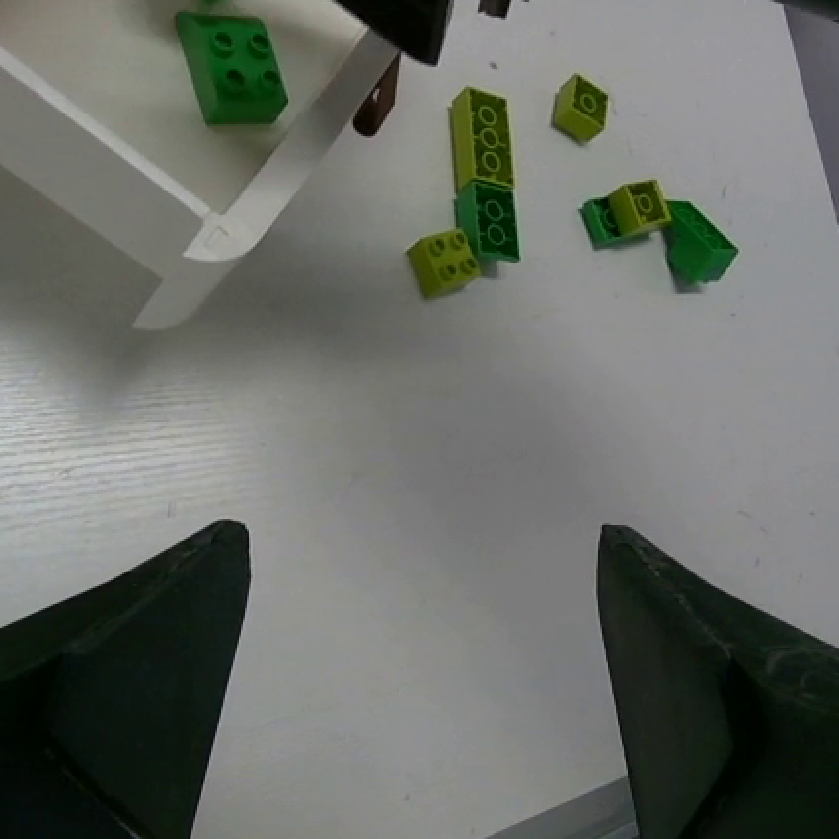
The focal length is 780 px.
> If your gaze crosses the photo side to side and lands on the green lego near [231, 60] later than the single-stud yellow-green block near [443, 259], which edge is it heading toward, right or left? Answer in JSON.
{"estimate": "left"}
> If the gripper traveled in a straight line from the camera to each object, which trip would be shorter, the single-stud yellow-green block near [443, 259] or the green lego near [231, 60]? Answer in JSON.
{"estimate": "the green lego"}
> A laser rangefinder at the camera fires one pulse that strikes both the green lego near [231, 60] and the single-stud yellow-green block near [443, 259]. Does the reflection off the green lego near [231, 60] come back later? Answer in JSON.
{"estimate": "no"}
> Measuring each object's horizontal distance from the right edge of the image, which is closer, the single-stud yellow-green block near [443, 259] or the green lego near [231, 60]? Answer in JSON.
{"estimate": "the single-stud yellow-green block"}
